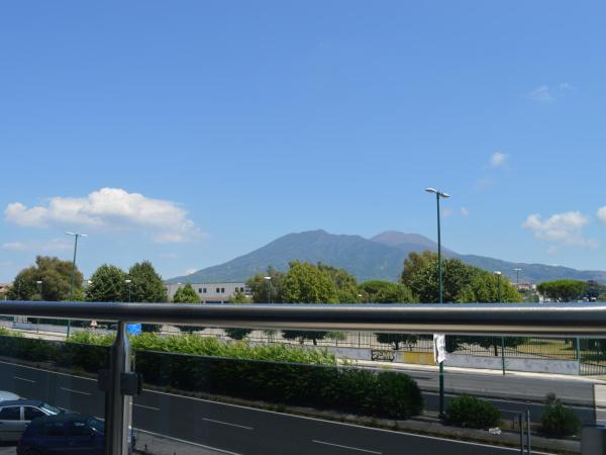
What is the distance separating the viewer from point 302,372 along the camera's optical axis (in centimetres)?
159

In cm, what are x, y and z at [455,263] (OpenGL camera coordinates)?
(1379, -325, -5416)

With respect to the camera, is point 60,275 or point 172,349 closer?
point 172,349

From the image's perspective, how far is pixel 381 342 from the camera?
4.89ft

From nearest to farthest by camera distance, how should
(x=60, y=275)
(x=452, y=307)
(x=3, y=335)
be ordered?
(x=452, y=307) < (x=3, y=335) < (x=60, y=275)

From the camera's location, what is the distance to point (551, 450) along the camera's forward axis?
122 cm

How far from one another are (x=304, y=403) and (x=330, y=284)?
71.0 m

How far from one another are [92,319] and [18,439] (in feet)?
1.86

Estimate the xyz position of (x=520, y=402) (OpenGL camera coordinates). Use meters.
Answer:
(0.47, -0.38, -1.30)

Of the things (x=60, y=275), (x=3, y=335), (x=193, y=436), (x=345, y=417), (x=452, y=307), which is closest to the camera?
(x=452, y=307)

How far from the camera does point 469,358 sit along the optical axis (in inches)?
54.3

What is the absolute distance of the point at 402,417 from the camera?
144 centimetres

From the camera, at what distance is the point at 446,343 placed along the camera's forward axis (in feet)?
4.48

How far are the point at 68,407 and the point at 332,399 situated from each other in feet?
3.94

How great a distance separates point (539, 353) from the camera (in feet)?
4.27

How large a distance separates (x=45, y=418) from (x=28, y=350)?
46 centimetres

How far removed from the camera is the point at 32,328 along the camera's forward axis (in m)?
2.58

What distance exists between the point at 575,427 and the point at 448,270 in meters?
54.5

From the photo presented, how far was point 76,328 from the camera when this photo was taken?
2273 mm

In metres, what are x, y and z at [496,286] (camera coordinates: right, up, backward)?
(13.93, -4.25, -43.00)

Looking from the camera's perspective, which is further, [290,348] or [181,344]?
[181,344]

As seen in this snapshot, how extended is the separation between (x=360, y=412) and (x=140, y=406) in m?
0.79
